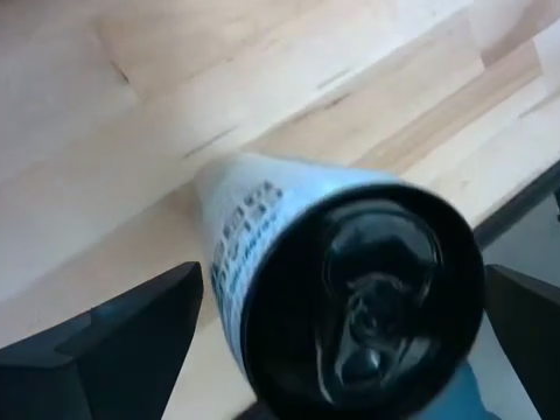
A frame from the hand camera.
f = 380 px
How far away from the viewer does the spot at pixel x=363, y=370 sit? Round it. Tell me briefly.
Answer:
About 8 centimetres.
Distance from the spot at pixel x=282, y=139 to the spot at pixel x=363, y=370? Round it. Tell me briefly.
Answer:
The distance is about 16 centimetres.
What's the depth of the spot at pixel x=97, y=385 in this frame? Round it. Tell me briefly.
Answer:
Maybe 6 centimetres.
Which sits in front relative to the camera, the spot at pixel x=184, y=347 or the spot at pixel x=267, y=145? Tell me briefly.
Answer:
Pretty sure it's the spot at pixel x=184, y=347.
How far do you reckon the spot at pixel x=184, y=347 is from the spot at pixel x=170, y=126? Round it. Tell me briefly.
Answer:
It's about 14 centimetres.
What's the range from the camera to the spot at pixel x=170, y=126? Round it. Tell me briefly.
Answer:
Close to 20 centimetres.
